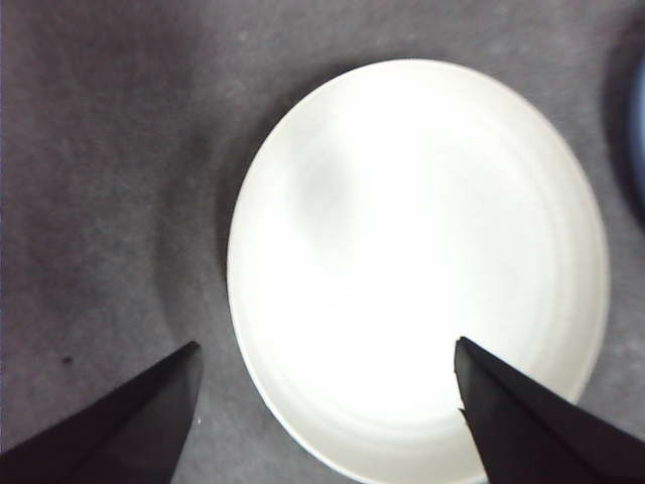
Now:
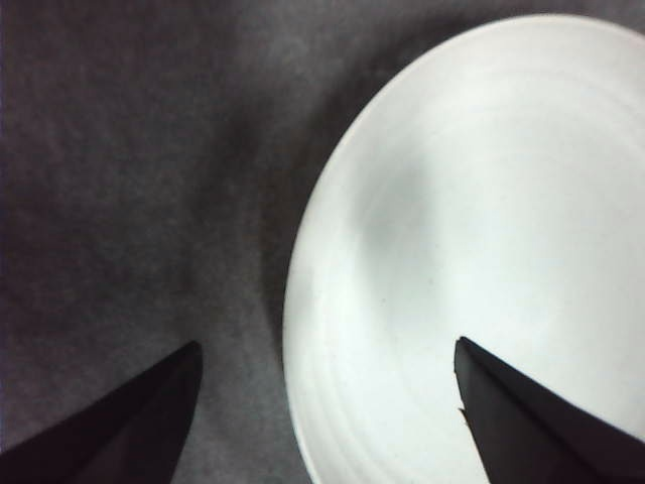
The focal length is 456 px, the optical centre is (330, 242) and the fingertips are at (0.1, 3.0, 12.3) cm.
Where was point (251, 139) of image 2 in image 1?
[205, 149]
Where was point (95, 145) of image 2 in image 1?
[95, 154]
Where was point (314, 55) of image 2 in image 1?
[249, 92]
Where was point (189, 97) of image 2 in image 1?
[161, 121]
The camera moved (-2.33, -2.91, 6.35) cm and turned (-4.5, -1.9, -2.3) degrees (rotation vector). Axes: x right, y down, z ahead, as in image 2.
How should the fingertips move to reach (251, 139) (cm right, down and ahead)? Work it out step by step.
In image 1: (205, 149)
Lens distortion: small
Without the rotation = (205, 149) rotated by (4.5, 1.9, 2.3) degrees = (223, 107)
Shift in y = 107 − 139 = -32 px
Pixels from centre = 107 − 242 = -135 px
Depth = (focal length × move down − pixels from centre × move ahead) ÷ shift = (456 × (-2.91) − (-135) × 6.35) ÷ (-32) = (-1326.96 − (-857.25)) ÷ (-32) = -469.71 ÷ (-32) = 14.7 cm
Right of the camera = (x − centre x) × depth ÷ focal length = (251 − 330) × 14.7 ÷ 456 = -2.5 cm
Down from the camera = (y − centre y) × depth ÷ focal length = (139 − 242) × 14.7 ÷ 456 = -3.3 cm
Offset = (right, down, depth) − fingertips = (-2.5, -3.3, 14.7) − (0.1, 3.0, 12.3) = (-2.6, -6.3, 2.4) cm
Would the fingertips close on that exact spot? no
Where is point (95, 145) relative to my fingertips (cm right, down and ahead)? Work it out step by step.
In image 1: (95, 154)
Lens distortion: small
Without the rotation = (95, 154) rotated by (4.5, 1.9, 2.3) degrees = (114, 109)
Shift in y = 109 − 145 = -36 px
Pixels from centre = 109 − 242 = -133 px
Depth = (focal length × move down − pixels from centre × move ahead) ÷ shift = (456 × (-2.91) − (-133) × 6.35) ÷ (-36) = (-1326.96 − (-844.55)) ÷ (-36) = -482.41 ÷ (-36) = 13.4 cm
Right of the camera = (x − centre x) × depth ÷ focal length = (95 − 330) × 13.4 ÷ 456 = -6.9 cm
Down from the camera = (y − centre y) × depth ÷ focal length = (145 − 242) × 13.4 ÷ 456 = -2.9 cm
Offset = (right, down, depth) − fingertips = (-6.9, -2.9, 13.4) − (0.1, 3.0, 12.3) = (-7.0, -5.9, 1.1) cm
Would the fingertips close on that exact spot? no
